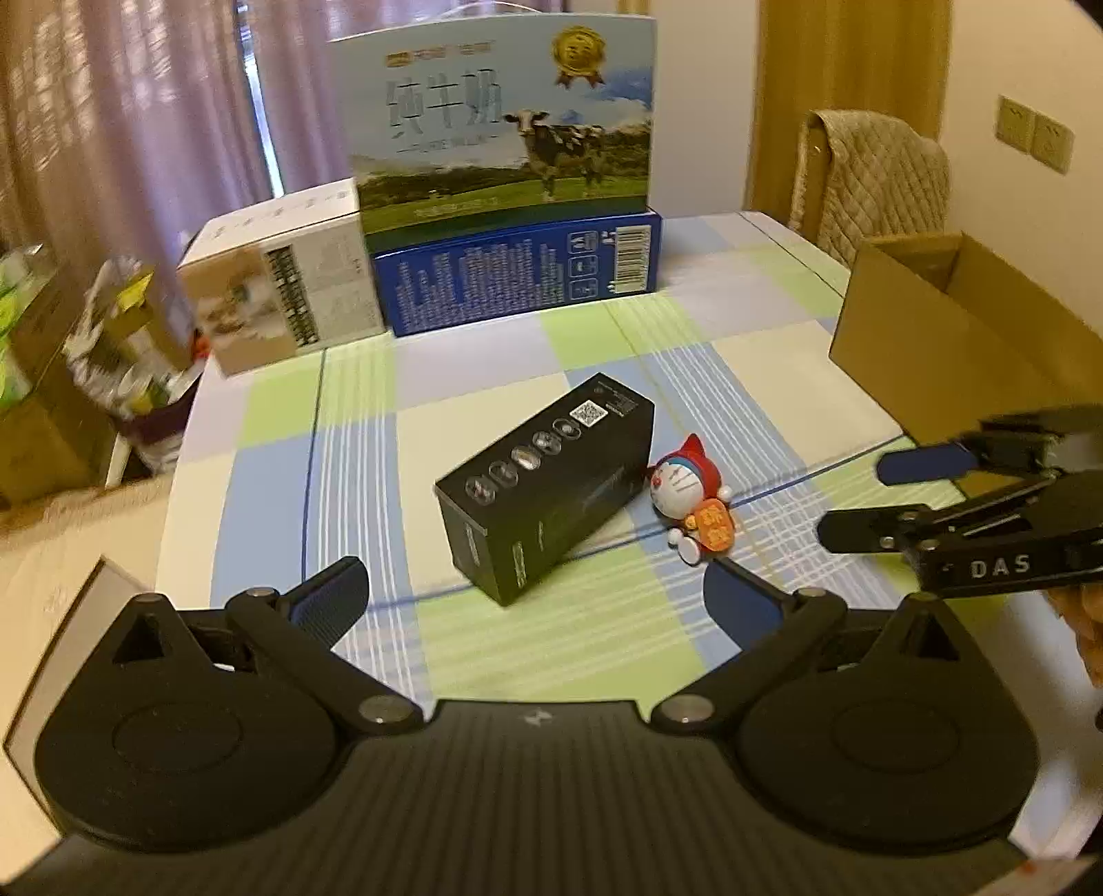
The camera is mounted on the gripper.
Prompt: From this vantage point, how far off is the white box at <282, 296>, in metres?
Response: ~0.428m

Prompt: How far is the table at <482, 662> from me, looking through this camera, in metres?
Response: ~0.269m

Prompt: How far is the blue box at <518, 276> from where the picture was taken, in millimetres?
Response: ~480mm

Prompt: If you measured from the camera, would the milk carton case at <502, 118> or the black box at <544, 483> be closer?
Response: the black box

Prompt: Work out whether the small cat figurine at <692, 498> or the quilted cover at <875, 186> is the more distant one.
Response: the quilted cover

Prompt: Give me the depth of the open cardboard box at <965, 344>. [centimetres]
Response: ~28.1cm

